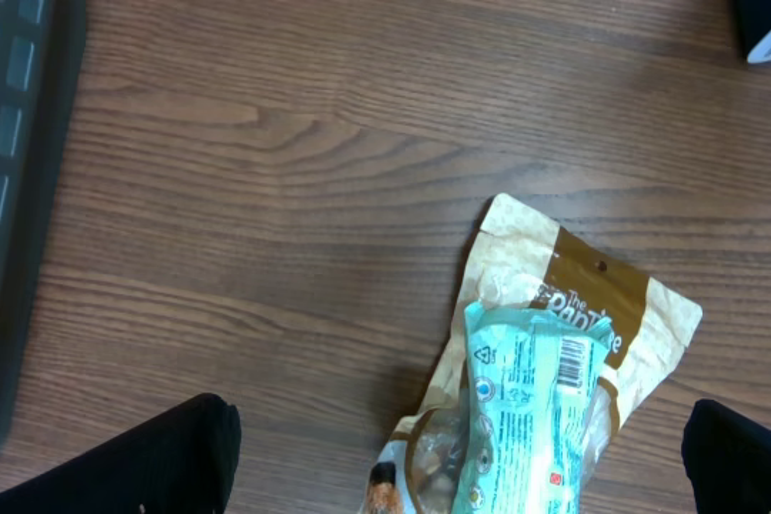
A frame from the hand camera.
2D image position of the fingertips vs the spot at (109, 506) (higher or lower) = Higher
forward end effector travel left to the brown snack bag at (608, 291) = 16.5 cm
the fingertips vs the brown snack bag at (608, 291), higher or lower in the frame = Lower
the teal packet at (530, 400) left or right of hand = Right
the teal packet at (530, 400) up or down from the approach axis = Down
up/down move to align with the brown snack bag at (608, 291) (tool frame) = Down by 6.5 cm
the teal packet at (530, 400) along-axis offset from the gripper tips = 11.1 cm
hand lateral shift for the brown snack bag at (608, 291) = Right by 9.1 cm
